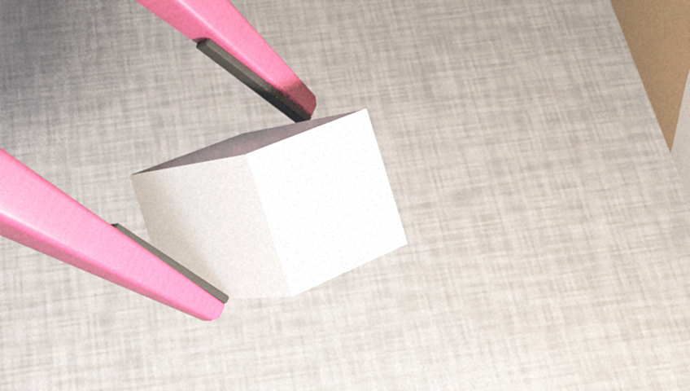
lens-to-block at (274, 207) distance = 38.0 cm
the block at (274, 207) → the spot at (391, 243) length = 3.8 cm
nearest to cam (the spot at (391, 243)|the spot at (504, 102)) = the spot at (391, 243)
the spot at (381, 112) range from camera = 73.1 cm
depth reading for the spot at (151, 272) = 38.5 cm
the spot at (688, 217) camera range = 69.5 cm
camera depth of the spot at (111, 25) = 76.5 cm
